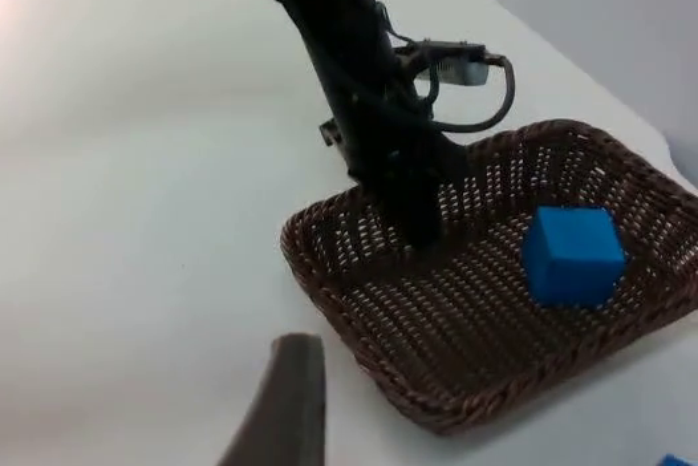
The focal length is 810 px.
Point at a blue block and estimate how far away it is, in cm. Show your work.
Position in the image: (572, 254)
Edges: (522, 258), (625, 258)
Size in the image = 625 - 522 = 103 px
Real size ≈ 7.9 cm
Depth = focal length * real size / size in the image = 810 * 7.9 / 103 = 62.1 cm
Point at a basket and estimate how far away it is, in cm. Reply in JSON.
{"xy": [473, 321], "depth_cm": 61.2}
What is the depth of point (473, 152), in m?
0.654
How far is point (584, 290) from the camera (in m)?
0.605
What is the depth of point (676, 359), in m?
0.625
